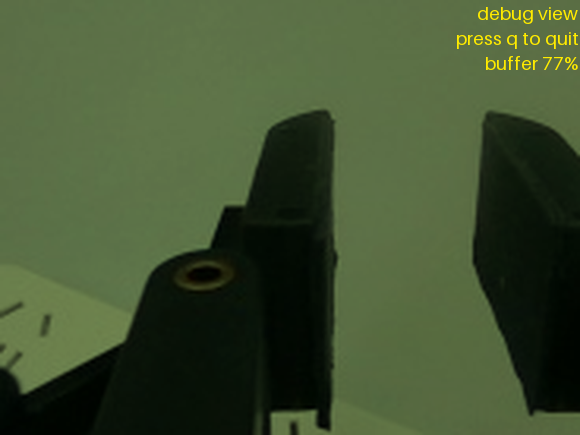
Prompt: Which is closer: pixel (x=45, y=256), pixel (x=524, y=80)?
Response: Going with pixel (x=45, y=256).

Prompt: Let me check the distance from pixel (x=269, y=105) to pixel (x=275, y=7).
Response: Estimated: 8.8 cm.

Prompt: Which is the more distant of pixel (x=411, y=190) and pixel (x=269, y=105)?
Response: That would be pixel (x=269, y=105).

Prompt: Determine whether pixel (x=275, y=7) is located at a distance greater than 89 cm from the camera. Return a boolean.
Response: false

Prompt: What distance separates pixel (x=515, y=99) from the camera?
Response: About 31.6 cm.

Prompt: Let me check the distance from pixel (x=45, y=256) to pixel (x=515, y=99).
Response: Best guess: 21.8 cm.

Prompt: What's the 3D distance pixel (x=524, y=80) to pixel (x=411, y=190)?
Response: They're about 9.5 cm apart.

